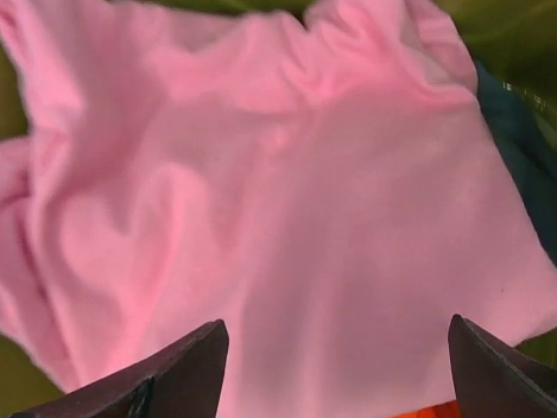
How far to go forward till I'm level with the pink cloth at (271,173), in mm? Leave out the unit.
77
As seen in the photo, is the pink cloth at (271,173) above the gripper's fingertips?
yes
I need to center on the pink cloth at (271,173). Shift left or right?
left
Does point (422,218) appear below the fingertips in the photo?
no
